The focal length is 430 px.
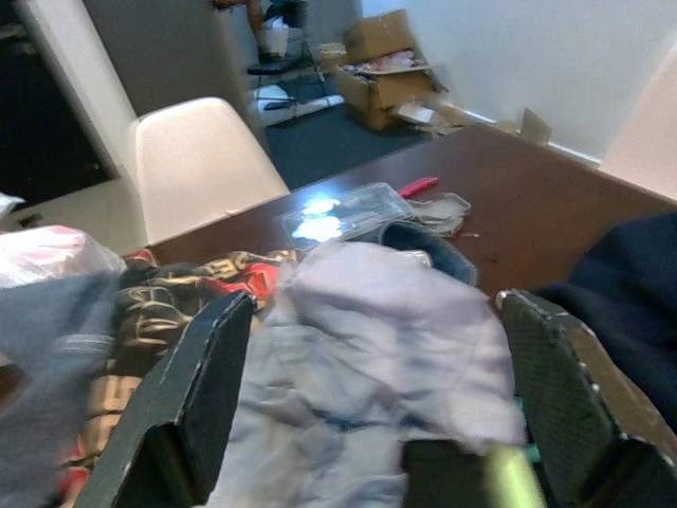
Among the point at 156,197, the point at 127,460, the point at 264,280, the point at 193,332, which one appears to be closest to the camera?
the point at 127,460

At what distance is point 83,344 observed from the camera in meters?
0.249

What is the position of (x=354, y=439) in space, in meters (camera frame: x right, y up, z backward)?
(0.007, -0.097, -0.222)

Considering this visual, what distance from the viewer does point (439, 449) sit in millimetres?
221

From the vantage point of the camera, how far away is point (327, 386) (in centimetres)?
23.0

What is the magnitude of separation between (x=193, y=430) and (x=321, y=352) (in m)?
0.173

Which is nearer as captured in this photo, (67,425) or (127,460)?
(127,460)

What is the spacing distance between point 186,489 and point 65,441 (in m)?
0.215

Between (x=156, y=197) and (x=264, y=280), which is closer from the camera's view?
(x=264, y=280)

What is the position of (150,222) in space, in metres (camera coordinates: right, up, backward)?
(-0.450, 0.069, -1.010)

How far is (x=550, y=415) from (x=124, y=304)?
261 millimetres

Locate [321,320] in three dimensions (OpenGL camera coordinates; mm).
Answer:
(-12, -41, -256)

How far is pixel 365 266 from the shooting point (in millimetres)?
255

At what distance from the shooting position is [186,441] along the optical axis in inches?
2.80

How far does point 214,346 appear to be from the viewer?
0.283 ft

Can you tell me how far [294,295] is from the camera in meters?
0.262

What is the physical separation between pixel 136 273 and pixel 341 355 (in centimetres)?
15.6

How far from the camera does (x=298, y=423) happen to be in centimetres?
22.0

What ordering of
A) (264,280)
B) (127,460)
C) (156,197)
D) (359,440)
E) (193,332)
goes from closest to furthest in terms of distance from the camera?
(127,460) < (193,332) < (359,440) < (264,280) < (156,197)

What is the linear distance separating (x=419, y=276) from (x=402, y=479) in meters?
0.109

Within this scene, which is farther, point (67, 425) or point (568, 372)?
point (67, 425)

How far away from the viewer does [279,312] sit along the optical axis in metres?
0.266

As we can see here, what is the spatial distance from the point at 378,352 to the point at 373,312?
0.024m
